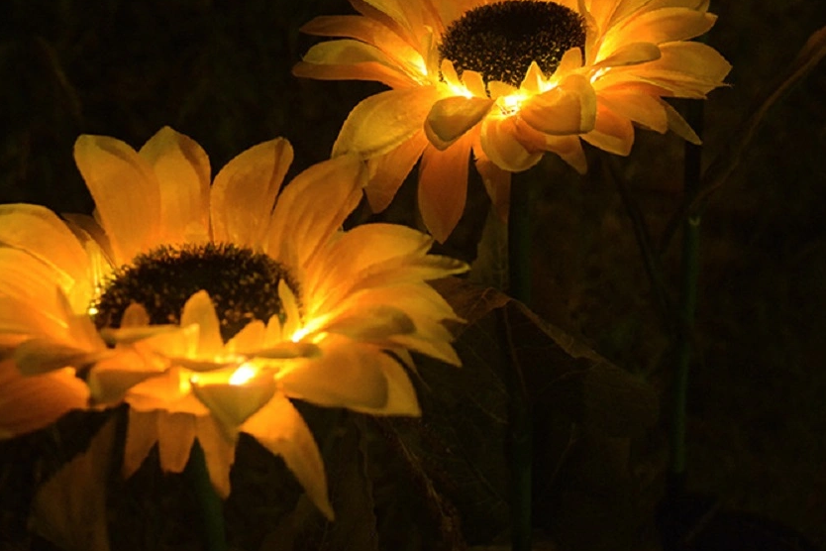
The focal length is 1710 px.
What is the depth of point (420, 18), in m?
0.56
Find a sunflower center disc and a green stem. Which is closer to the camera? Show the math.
Sunflower center disc: pixel (190, 275), depth ≈ 46.5 cm
Green stem: pixel (687, 300), depth ≈ 62.3 cm
Depths: 46.5 < 62.3
Answer: sunflower center disc
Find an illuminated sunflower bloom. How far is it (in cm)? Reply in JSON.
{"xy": [509, 55], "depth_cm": 54.0}
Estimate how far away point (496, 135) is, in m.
0.50
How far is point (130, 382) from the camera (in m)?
0.42
